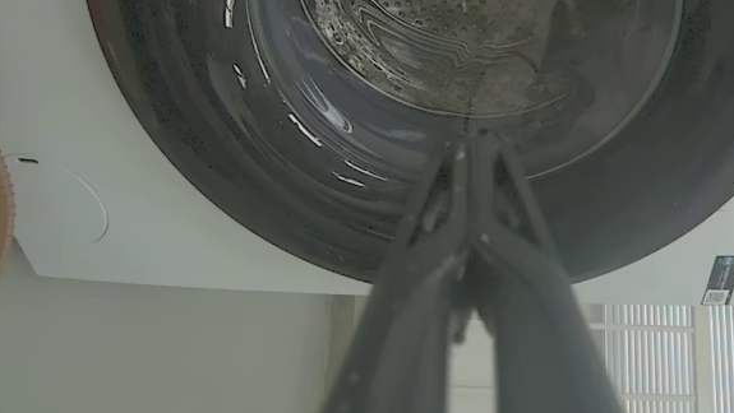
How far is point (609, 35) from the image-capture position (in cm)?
43.2

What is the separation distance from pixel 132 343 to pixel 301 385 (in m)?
0.689

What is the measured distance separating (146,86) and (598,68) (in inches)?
13.05

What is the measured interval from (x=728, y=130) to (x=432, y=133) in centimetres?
24.4

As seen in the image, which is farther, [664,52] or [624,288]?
[624,288]

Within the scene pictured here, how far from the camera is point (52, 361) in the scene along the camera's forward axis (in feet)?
2.661

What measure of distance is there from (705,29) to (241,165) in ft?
1.160

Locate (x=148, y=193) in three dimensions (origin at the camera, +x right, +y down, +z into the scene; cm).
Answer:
(-19.2, -1.5, 60.6)

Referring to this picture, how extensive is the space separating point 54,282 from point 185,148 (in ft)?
1.257

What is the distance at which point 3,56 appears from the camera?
1.752 ft

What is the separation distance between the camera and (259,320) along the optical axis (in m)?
1.342

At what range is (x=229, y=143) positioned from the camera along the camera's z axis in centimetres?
49.6

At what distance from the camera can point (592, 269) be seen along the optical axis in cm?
49.9

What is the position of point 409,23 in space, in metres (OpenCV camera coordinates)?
(0.032, -0.147, 0.495)

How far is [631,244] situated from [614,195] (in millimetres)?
43

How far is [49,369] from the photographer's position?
80.5 centimetres

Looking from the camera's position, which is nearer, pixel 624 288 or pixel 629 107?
pixel 629 107

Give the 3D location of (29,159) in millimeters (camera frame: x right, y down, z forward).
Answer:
(-295, -44, 610)

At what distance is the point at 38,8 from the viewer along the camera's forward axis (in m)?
0.496

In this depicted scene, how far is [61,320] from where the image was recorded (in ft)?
2.683
